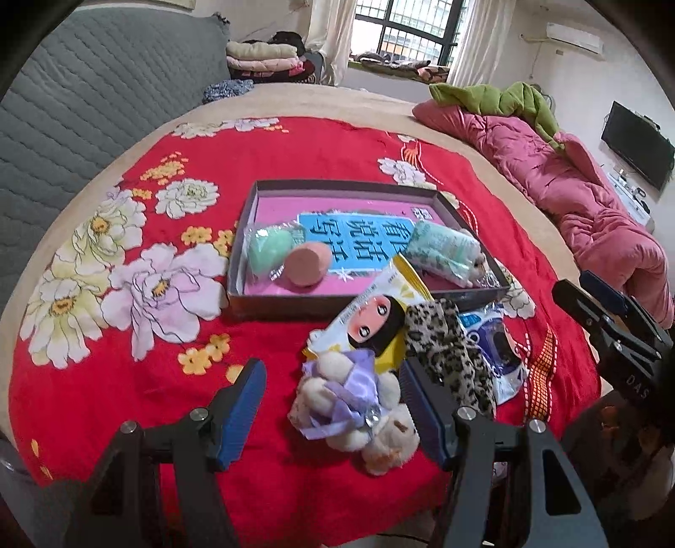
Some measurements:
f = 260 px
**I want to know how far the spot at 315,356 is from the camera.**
about 18.2 centimeters

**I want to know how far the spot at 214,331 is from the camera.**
about 20.9 centimeters

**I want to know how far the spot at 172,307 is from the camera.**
about 20.1 centimeters

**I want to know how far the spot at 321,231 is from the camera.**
about 32.1 centimeters

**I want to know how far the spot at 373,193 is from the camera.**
about 38.8 centimeters

